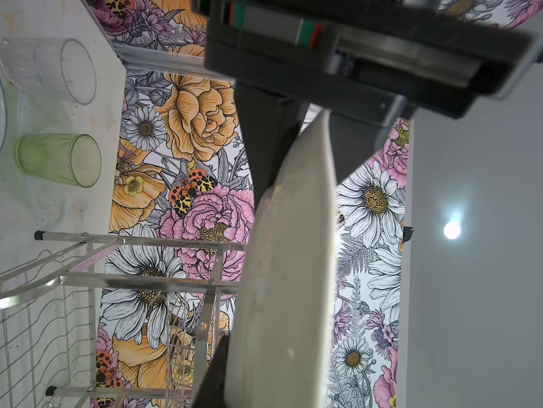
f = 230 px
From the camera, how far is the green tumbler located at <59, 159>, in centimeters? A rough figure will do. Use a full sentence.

The z-distance from the camera to the green tumbler located at <59, 159> is 32 centimeters.

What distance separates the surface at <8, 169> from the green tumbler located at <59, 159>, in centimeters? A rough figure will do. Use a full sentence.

From the surface at <8, 169> to the green tumbler located at <59, 159> it is 8 centimeters.

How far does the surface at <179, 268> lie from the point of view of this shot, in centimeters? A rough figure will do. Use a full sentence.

Seen from the camera, the surface at <179, 268> lies at a depth of 66 centimeters.

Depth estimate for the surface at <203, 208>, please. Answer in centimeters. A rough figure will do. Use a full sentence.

From where the picture was taken, the surface at <203, 208> is about 69 centimeters away.

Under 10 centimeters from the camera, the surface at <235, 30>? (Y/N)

Y

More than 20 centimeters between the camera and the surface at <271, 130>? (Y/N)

N

